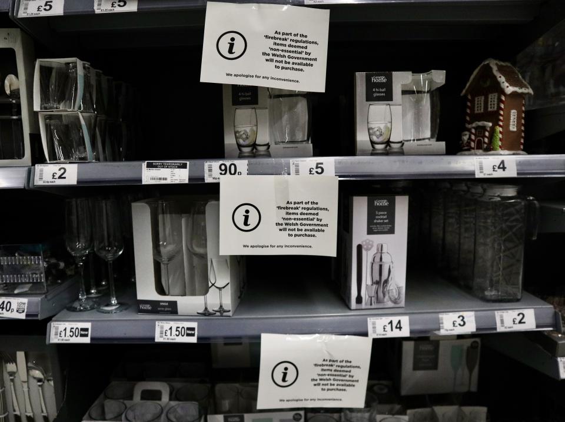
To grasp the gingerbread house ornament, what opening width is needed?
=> 10.5 centimetres.
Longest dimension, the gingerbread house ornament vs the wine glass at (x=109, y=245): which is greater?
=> The wine glass.
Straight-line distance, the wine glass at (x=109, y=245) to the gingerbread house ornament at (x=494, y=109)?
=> 77.7 centimetres.
